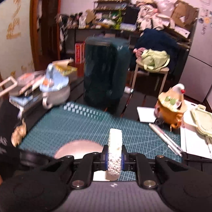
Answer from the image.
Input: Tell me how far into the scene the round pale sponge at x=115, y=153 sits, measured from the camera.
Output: 10.7 cm
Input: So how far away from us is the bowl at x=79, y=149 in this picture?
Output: 23.1 cm
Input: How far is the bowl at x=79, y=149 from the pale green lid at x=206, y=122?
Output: 46.3 cm
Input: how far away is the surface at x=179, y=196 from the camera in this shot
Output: 3.4 cm
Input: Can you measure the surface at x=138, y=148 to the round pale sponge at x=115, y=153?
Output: 21.9 cm
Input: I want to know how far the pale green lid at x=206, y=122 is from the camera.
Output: 35.1 cm
